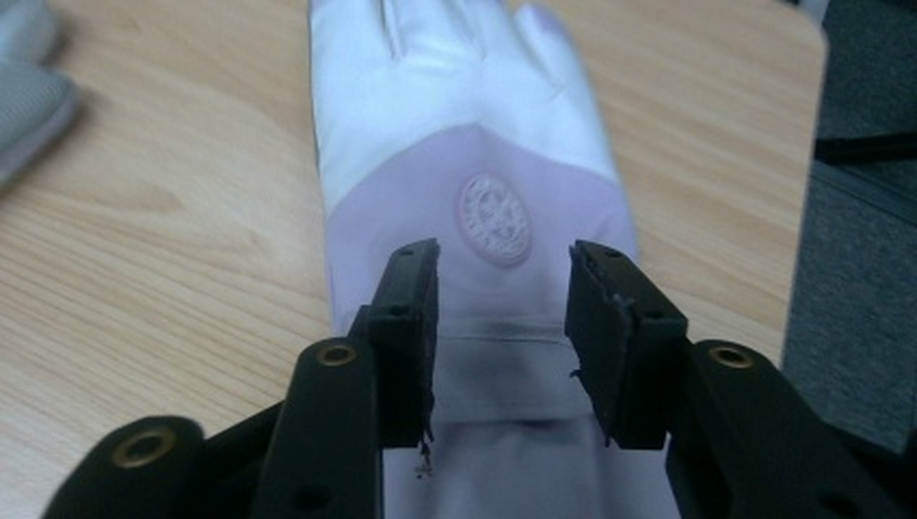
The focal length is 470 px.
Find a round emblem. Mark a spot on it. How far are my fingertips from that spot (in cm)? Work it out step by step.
Where the fingertips would meet: at (494, 295), depth ≈ 11.2 cm
Round emblem: at (496, 219), depth ≈ 14.3 cm
Ahead = object depth − fingertip depth = 14.3 − 11.2 = 3.1 cm
Right of the fingertips ≈ 0.3 cm
Down from the fingertips ≈ -2.1 cm
Straight-line distance = √(ahead² + right² + down²) = √(3.1² + 0.3² + (-2.1)²) = 3.8 cm
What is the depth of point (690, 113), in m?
0.218
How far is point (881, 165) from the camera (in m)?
1.025
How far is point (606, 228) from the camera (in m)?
0.155
